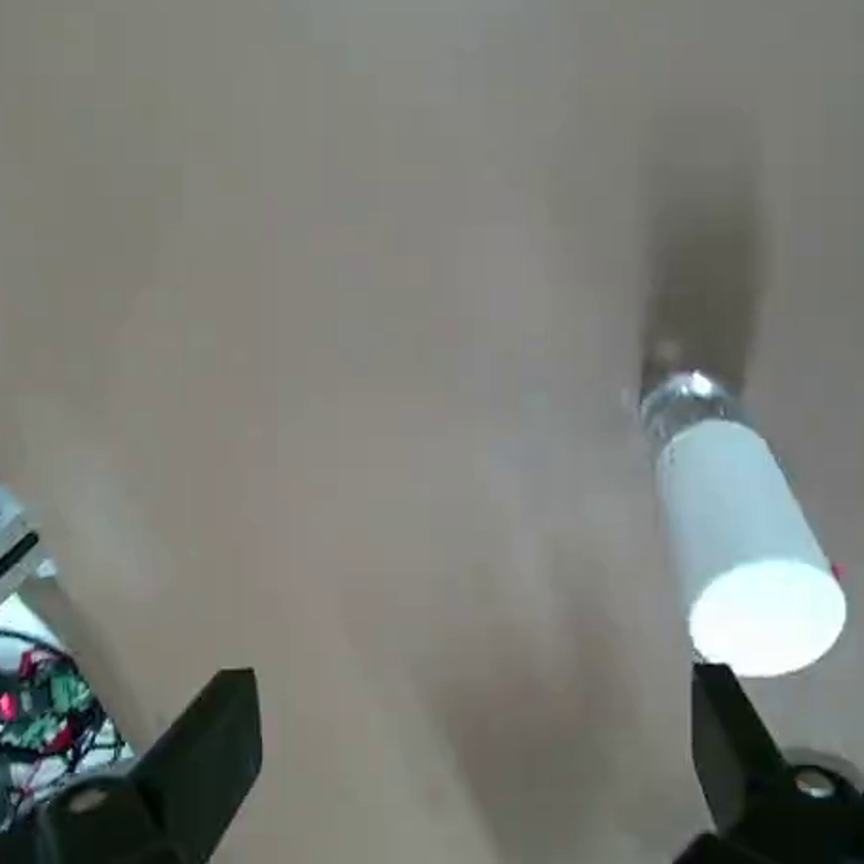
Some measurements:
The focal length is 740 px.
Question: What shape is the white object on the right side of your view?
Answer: A cylinder

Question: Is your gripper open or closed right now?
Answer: Wide open

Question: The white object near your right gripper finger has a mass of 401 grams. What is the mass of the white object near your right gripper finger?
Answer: 401 grams

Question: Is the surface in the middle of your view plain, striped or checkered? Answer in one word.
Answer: Plain

Question: How much reach is still needed along the approach axis to get level with the spot at <743, 544>? [mm] A rough figure will do. Just the number.
Answer: 115

Question: Exercise: find the lateral displacement from the fingertips to the spot at <743, 544>. [mm] A rough figure will do.
Answer: 89 right

